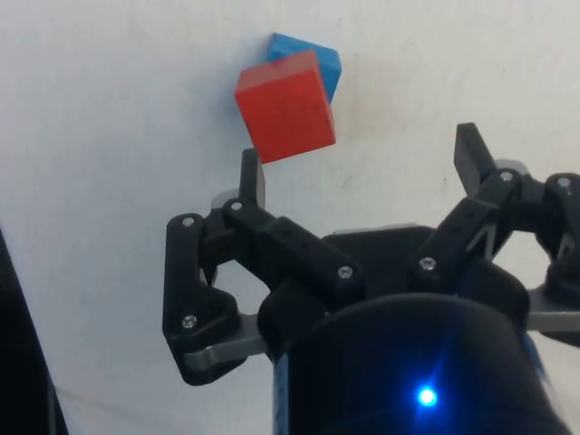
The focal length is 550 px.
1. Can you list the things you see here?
Red block, blue block, black gripper, pale surface
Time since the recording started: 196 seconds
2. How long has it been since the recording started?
196 seconds
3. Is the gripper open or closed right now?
It's open.
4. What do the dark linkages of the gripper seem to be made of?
They look like black-coated metal or hard plastic, joined with metal screws.
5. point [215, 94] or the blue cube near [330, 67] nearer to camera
The blue cube near [330, 67].
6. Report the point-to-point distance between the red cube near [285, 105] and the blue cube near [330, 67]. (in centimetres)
Approximately 5.9 centimeters.
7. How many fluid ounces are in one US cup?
8 fluid ounces
